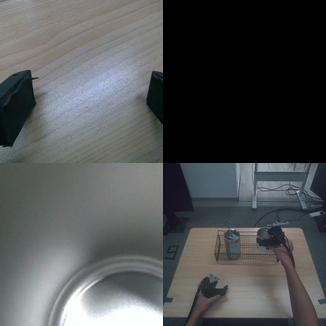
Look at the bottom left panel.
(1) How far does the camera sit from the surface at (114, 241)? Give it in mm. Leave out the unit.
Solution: 108
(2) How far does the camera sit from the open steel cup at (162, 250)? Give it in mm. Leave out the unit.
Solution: 108
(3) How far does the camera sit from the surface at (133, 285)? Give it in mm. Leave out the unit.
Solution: 114
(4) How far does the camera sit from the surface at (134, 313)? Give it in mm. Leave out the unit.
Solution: 110
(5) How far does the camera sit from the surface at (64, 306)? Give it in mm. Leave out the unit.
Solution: 109
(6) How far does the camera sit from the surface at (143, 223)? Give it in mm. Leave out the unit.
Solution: 103
